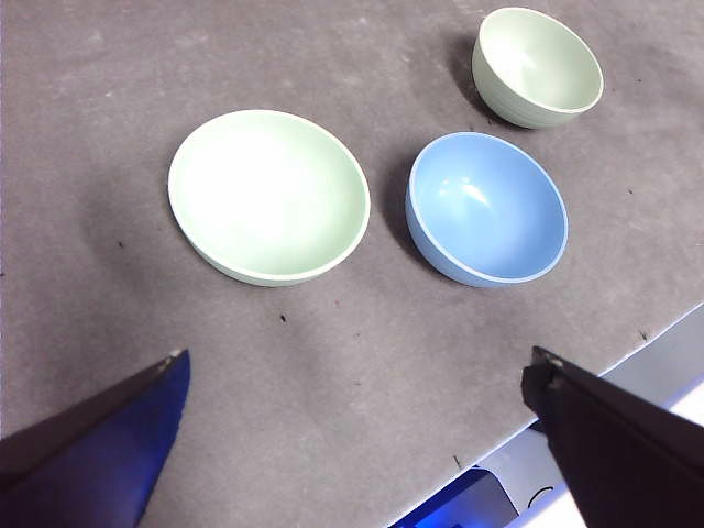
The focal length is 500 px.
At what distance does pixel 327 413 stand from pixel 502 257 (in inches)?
13.90

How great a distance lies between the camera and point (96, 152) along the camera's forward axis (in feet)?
1.252

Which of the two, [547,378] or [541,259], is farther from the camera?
[541,259]

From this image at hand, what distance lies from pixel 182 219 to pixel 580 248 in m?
0.357

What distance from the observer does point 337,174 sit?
388 millimetres

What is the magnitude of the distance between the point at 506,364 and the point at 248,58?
354 millimetres

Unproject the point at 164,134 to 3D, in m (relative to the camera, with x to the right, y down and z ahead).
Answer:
(-0.158, -0.105, 0.405)

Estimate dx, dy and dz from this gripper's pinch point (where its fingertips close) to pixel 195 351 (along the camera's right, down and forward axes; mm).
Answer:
(-111, 32, 205)

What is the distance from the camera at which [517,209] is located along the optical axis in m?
0.439

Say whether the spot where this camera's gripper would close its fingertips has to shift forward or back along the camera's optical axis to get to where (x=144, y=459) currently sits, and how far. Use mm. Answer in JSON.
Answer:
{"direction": "back", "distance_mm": 40}

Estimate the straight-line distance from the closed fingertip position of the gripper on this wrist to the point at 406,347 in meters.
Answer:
0.254

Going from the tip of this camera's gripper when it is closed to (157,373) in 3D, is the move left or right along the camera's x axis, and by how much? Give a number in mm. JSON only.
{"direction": "left", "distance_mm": 39}

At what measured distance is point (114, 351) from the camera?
32.4 centimetres

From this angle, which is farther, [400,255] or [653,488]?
[400,255]

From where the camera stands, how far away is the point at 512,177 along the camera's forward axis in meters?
0.440

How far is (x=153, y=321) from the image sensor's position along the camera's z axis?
33.9 cm

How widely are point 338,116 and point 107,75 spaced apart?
19.5 cm

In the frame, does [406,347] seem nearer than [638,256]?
Yes

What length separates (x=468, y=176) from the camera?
17.54 inches

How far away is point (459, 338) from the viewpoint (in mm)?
398

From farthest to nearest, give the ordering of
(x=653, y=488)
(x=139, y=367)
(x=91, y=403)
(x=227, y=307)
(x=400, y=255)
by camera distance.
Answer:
(x=400, y=255)
(x=227, y=307)
(x=139, y=367)
(x=91, y=403)
(x=653, y=488)

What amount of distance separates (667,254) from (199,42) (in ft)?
1.617

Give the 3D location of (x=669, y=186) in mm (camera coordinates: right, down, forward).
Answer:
(336, -85, 547)

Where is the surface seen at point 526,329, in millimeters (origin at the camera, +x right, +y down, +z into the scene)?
(139, 54, 419)

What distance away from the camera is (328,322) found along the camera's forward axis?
37.3cm

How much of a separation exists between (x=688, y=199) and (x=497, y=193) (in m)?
0.254

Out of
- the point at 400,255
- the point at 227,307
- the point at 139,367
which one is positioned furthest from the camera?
the point at 400,255
